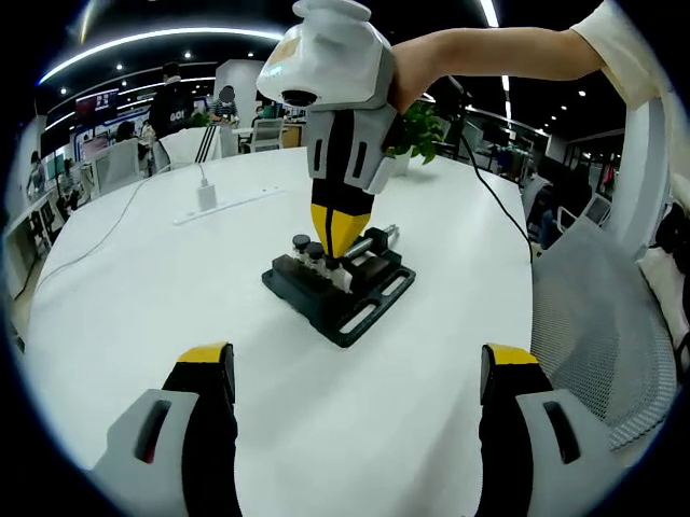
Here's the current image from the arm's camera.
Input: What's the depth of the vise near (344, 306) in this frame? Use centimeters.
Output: 21.9 cm
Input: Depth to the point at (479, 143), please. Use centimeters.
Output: 410.1 cm
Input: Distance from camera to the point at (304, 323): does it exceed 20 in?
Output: no
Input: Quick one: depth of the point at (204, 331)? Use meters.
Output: 0.184 m
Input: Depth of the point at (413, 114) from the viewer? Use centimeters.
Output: 67.4 cm
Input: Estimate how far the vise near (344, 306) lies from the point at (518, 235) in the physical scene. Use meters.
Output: 0.541 m
